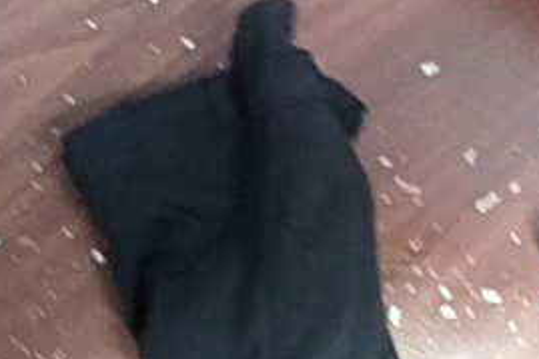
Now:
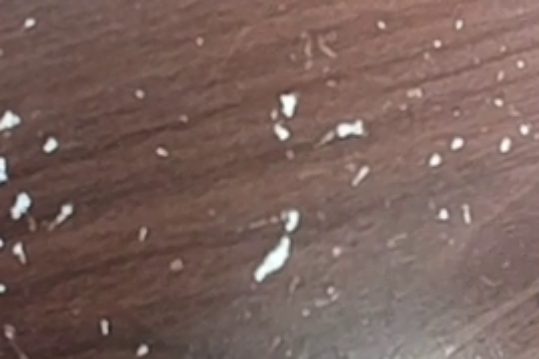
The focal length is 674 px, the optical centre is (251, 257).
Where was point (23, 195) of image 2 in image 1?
out of view
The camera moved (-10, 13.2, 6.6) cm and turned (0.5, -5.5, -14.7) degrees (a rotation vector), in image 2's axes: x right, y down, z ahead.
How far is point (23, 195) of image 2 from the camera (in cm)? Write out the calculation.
Match in image 1: out of view, so can't triangulate
Depth ≈ 14.5 cm
